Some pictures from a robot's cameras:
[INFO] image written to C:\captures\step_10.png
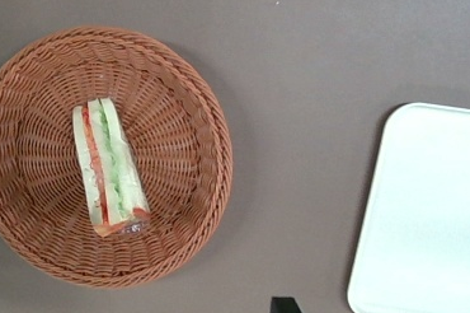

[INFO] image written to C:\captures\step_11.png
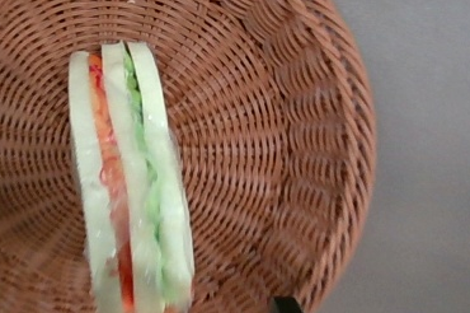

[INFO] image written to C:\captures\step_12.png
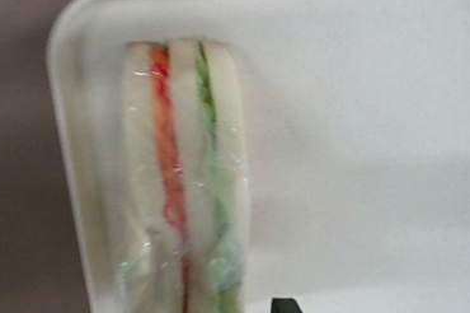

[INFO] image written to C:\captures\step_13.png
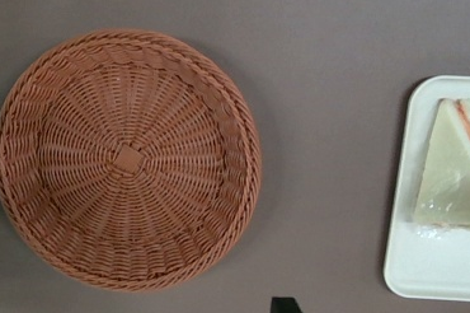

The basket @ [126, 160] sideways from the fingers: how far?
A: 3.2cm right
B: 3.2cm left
B
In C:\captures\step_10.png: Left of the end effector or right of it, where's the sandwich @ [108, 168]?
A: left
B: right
A
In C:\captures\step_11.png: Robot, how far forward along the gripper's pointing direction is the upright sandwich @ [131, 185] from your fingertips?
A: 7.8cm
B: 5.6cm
A
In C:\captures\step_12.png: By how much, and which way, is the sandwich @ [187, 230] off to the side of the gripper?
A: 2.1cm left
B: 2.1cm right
B
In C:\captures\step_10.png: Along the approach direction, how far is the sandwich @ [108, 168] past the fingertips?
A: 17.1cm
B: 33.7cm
B
